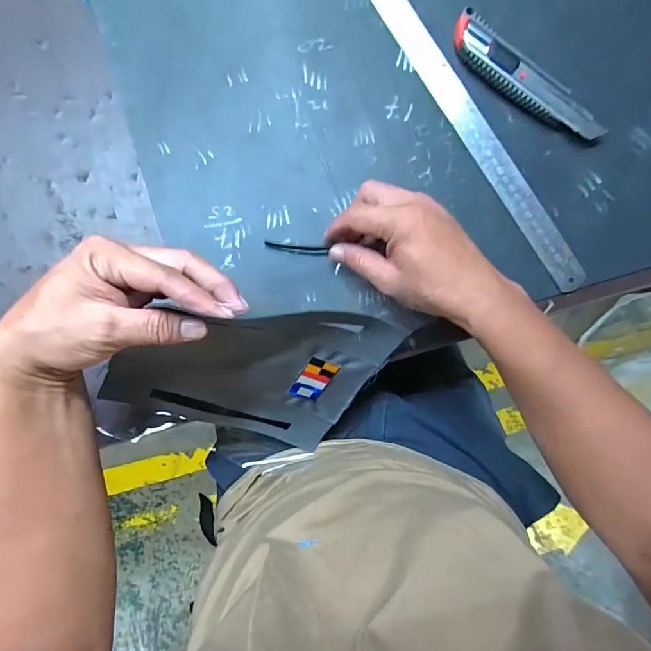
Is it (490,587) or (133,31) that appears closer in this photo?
(490,587)

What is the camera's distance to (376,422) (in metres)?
0.446

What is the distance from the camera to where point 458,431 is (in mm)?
457

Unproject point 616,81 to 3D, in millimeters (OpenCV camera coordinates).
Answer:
(274, -227, 410)

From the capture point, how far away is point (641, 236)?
0.408m

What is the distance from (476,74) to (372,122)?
10.5 cm

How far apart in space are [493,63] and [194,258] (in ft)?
1.071

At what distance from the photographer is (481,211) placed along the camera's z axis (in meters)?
0.403

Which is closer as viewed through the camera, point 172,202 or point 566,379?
point 566,379

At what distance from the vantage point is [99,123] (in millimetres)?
389

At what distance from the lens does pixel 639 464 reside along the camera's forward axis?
0.295 m

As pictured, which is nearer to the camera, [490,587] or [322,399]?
[490,587]

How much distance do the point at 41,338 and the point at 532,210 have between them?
0.417 metres

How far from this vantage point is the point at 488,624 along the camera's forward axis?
238 millimetres

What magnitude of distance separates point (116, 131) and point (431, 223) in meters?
0.303

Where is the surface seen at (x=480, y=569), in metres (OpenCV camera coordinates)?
(0.106, 0.169, 0.270)

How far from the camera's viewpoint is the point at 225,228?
39.1cm

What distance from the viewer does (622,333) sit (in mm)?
1222

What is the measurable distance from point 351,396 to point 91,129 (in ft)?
1.150

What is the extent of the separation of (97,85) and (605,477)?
54.1 cm

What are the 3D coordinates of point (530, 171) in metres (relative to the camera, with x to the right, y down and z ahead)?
(0.193, -0.142, 0.403)
